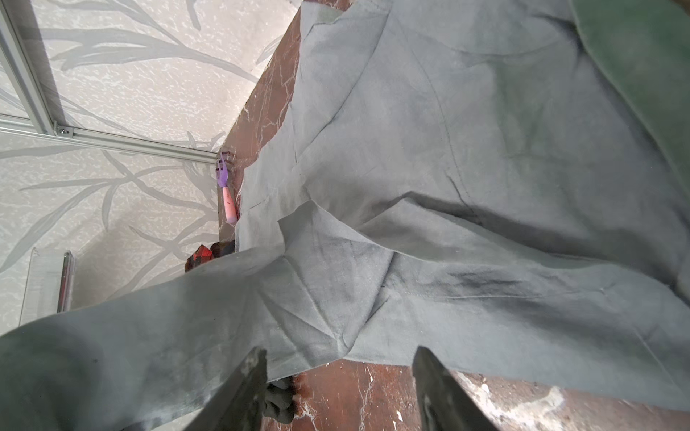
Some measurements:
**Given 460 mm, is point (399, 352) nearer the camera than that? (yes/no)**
Yes

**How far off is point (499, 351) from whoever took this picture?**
Roughly 175 mm.

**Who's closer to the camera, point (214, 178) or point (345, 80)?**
Going with point (345, 80).

